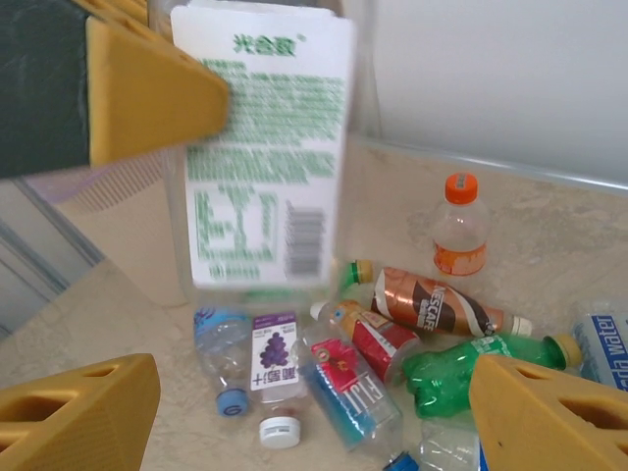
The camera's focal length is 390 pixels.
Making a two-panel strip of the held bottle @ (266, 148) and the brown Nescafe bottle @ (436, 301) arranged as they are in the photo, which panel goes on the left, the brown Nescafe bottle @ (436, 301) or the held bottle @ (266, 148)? The held bottle
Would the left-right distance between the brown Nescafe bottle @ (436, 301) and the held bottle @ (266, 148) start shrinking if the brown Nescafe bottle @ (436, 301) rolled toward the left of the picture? Yes
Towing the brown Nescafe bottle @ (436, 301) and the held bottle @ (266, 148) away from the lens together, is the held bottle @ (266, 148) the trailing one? Yes
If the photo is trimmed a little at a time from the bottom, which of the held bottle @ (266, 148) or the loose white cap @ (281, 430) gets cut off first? The loose white cap
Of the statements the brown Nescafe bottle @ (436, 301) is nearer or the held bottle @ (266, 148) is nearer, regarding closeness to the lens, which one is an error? The brown Nescafe bottle is nearer
